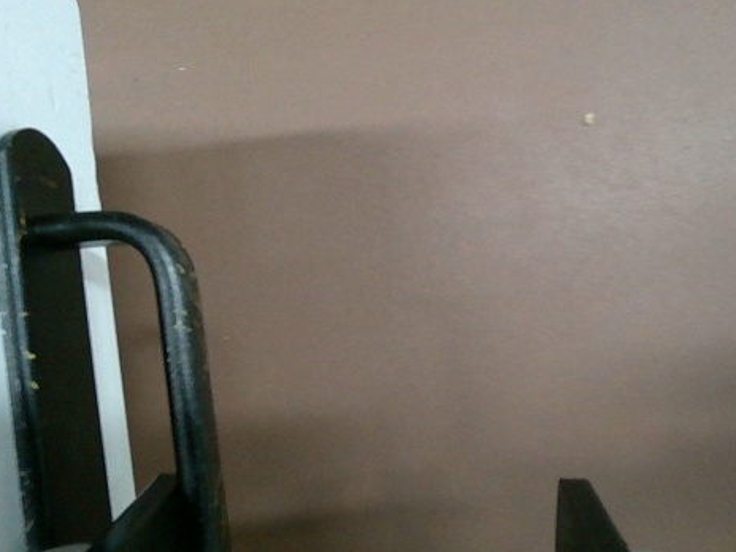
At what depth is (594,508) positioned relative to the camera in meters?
0.130

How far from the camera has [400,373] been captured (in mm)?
288

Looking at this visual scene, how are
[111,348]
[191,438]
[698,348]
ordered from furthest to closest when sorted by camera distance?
[698,348]
[111,348]
[191,438]

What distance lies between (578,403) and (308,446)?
0.420 feet

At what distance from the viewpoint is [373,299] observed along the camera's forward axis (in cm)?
29.0

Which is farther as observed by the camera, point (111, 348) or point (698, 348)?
point (698, 348)

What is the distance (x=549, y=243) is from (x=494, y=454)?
4.05 inches

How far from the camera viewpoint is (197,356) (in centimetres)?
14.9

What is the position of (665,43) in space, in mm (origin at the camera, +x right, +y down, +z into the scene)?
(145, -114, 290)

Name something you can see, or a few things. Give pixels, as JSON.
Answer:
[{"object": "black wire loop handle", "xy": [181, 419]}]

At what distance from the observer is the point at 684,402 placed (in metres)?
0.280

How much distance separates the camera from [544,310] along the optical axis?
28.6 cm

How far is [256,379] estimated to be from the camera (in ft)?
0.954

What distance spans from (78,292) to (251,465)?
14.4 cm

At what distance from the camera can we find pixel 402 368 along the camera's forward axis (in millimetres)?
288

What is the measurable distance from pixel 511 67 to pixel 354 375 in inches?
6.51

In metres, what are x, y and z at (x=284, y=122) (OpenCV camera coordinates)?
(-0.039, -0.073, 0.297)

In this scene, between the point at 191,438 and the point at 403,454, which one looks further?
the point at 403,454
